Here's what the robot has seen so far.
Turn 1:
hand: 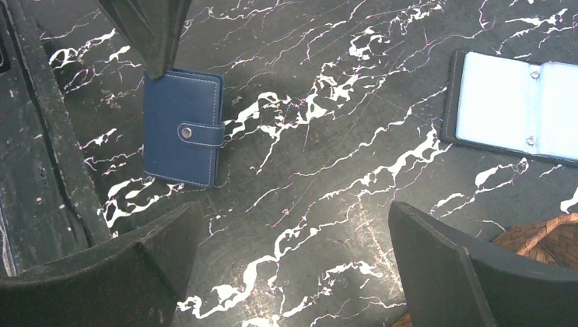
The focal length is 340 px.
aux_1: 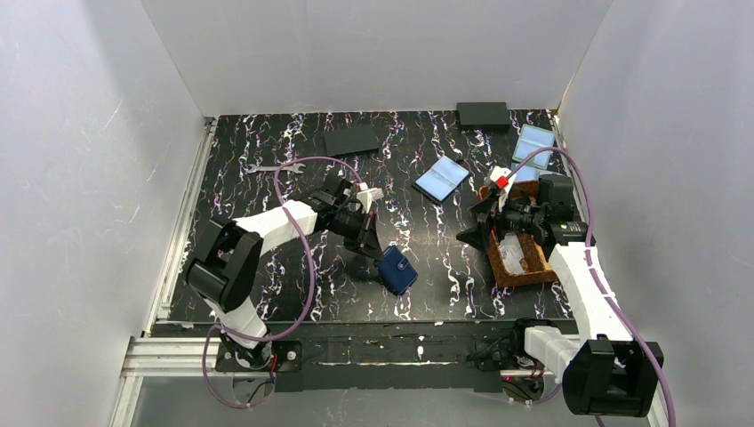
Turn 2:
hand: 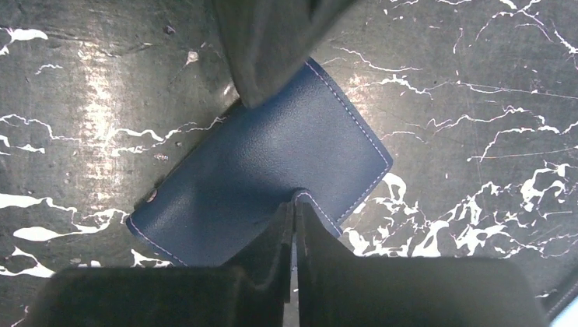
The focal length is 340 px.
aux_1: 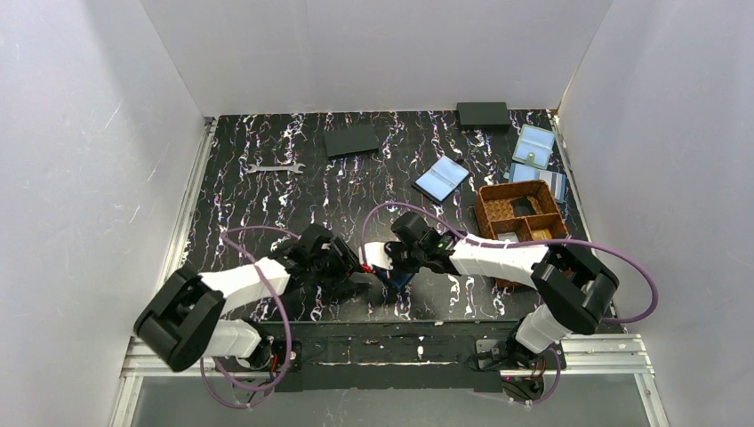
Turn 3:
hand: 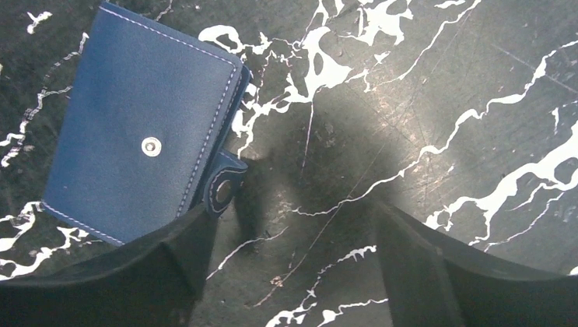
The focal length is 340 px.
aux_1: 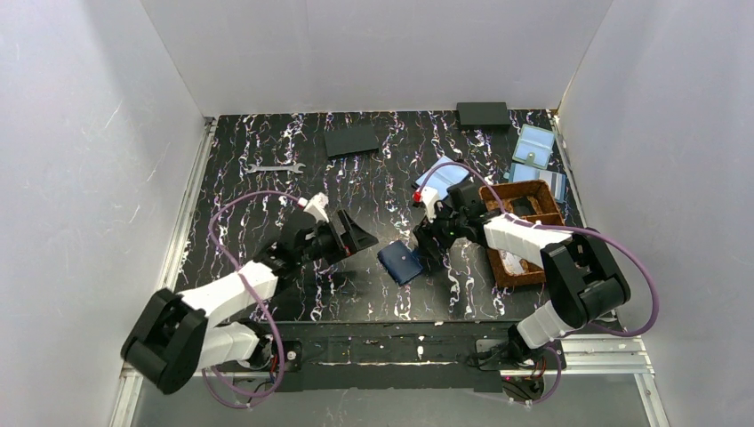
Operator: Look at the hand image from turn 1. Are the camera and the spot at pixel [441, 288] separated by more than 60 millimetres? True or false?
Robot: true
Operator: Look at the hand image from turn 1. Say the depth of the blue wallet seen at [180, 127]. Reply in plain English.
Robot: That's 303 millimetres.
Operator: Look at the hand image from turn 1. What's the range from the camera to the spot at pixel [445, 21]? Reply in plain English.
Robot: Close to 362 millimetres.
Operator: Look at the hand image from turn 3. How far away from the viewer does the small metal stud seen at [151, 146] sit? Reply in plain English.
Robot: The camera is 156 millimetres from the small metal stud seen at [151, 146].
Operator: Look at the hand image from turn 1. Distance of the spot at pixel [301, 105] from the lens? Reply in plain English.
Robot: The spot at pixel [301, 105] sits about 354 millimetres away.
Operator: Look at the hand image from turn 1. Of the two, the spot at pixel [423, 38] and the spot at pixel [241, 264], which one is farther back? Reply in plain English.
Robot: The spot at pixel [423, 38], I'd say.
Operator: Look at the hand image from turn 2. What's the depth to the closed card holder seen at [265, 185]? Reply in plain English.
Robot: It's 152 millimetres away.
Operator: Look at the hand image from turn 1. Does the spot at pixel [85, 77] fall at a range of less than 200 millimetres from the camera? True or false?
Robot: false
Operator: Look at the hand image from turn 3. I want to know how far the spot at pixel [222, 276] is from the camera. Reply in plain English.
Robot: Somewhere near 179 millimetres.
